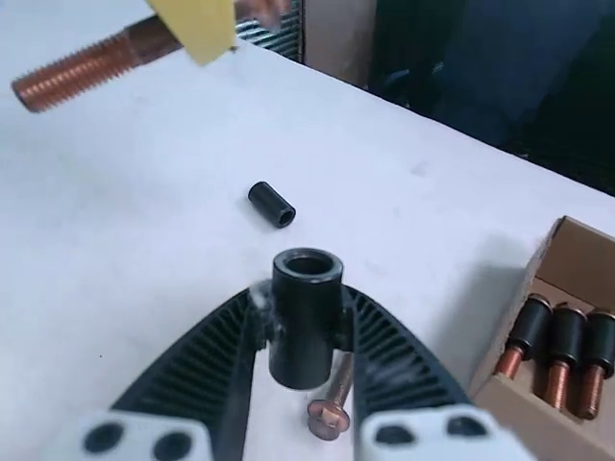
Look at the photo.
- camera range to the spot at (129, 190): 295mm
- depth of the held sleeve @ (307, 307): 116mm
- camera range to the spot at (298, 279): 114mm
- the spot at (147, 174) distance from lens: 310mm
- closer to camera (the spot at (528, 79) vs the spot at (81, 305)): The spot at (81, 305)
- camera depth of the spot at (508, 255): 294mm
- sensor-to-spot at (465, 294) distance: 264mm
